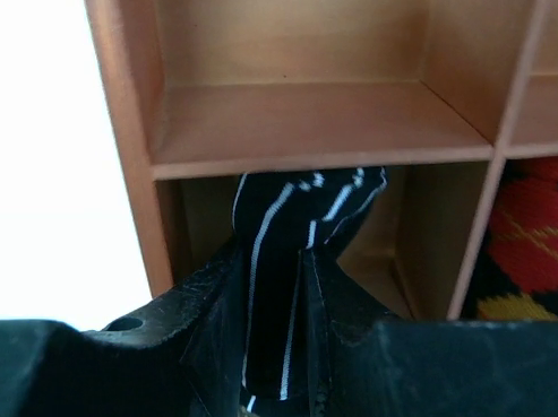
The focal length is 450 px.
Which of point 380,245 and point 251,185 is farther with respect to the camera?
point 380,245

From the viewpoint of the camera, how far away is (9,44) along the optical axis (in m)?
0.12

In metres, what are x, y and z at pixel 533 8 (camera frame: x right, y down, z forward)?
(0.052, -0.041, 0.087)

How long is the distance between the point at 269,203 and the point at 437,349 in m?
0.09

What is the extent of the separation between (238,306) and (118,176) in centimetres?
8.3

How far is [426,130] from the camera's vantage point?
111 millimetres

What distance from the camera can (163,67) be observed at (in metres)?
0.13

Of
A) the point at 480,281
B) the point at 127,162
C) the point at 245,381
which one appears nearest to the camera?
the point at 245,381

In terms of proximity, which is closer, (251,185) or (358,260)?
(251,185)

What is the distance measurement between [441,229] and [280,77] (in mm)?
69

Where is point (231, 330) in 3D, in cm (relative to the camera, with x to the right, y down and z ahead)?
(-0.8, 2.0, 7.3)

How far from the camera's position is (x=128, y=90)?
86mm

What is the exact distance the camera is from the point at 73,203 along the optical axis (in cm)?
15.4

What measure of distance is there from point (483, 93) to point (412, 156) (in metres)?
0.03

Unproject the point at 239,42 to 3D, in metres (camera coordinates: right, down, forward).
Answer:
(-0.011, -0.048, 0.126)

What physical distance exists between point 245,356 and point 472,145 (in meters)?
0.07

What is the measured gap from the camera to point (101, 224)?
6.30 inches

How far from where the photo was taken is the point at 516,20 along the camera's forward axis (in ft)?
0.30

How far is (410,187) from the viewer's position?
0.519 feet

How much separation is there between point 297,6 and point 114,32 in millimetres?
60

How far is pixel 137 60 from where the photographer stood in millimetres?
92

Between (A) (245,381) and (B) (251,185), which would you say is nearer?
(A) (245,381)

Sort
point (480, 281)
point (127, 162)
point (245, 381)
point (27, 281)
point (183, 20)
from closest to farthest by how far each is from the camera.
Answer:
point (245, 381), point (127, 162), point (183, 20), point (480, 281), point (27, 281)
